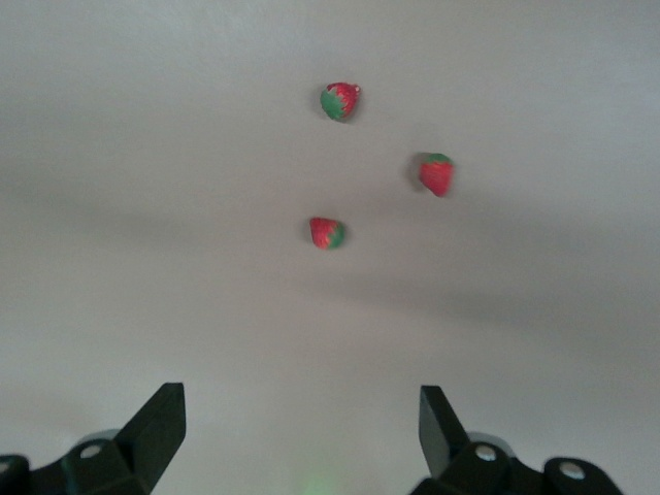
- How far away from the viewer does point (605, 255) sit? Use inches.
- approximately 16.2 inches
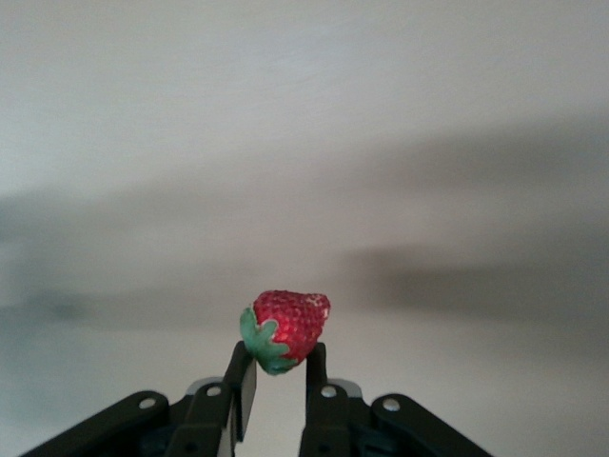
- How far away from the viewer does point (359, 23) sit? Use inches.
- approximately 7.9 inches
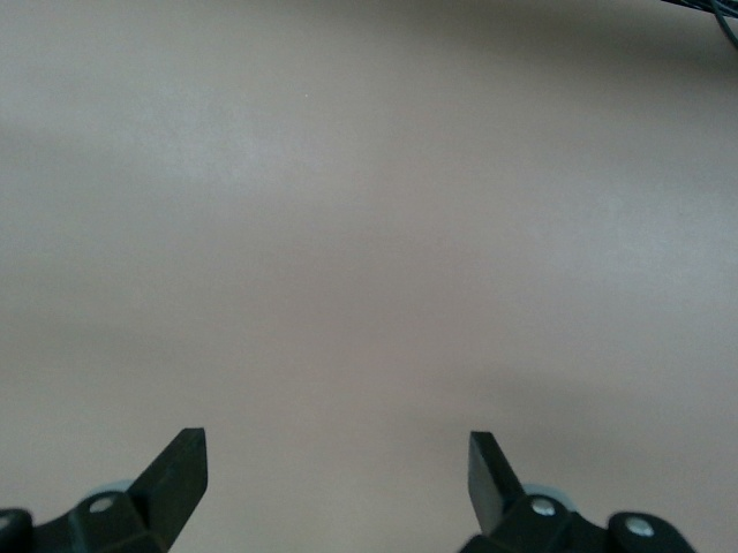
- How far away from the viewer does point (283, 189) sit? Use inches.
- approximately 22.3 inches
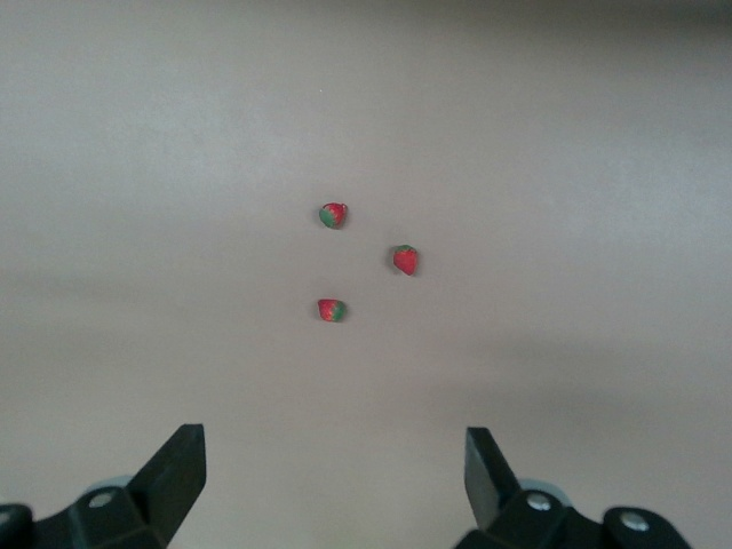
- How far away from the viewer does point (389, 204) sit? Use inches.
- approximately 23.4 inches
